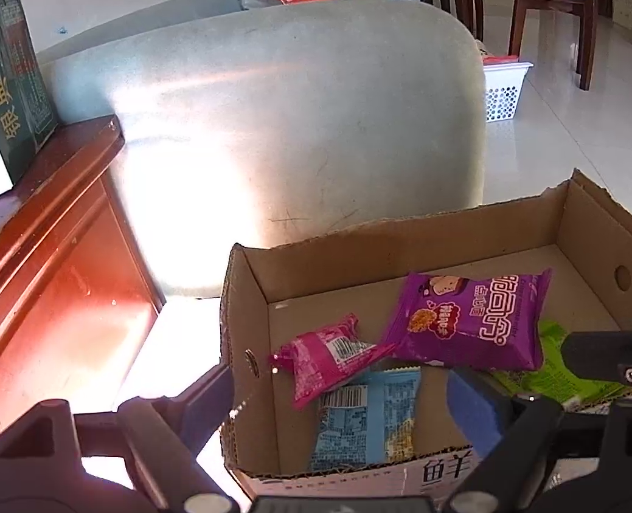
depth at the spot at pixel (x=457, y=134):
0.316 meters
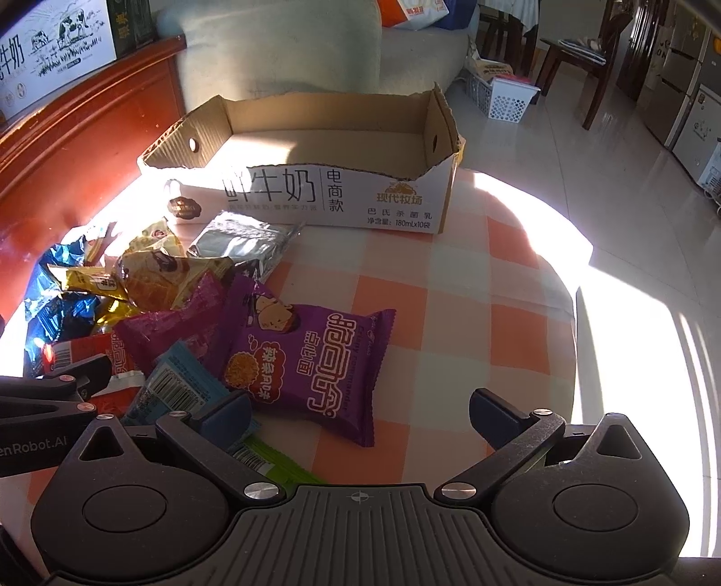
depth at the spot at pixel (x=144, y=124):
0.356 meters
